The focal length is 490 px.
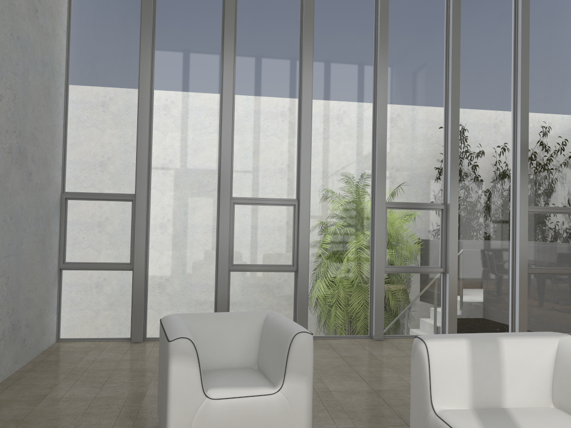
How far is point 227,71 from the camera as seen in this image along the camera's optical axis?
5.60 meters

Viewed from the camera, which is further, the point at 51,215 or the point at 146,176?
the point at 146,176

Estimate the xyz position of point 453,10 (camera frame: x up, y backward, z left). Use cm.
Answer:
(247, -602, -204)

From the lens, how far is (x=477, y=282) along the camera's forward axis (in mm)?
6095

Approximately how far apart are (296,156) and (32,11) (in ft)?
9.81

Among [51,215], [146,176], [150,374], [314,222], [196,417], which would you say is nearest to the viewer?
[196,417]

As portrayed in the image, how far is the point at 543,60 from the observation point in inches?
248

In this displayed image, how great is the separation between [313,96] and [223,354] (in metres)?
3.61

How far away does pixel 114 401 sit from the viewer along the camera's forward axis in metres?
3.59

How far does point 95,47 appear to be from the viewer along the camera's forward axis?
18.1 feet

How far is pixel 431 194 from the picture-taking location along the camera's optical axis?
19.8 feet

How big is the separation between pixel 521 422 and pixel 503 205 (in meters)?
4.28

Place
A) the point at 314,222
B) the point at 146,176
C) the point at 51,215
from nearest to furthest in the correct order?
the point at 51,215 < the point at 146,176 < the point at 314,222

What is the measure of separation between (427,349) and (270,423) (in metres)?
0.95

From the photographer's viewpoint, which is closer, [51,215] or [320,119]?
[51,215]

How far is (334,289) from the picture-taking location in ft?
19.2

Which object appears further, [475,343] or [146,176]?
[146,176]

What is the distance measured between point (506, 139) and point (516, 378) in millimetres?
4285

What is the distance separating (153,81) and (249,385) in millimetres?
3943

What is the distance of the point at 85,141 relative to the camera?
18.0 ft

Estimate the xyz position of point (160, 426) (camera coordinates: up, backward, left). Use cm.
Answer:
(-123, -286, 72)

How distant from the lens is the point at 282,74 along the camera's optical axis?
581cm

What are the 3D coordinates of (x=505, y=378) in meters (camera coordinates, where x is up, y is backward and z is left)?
(-0.87, -2.62, -1.17)
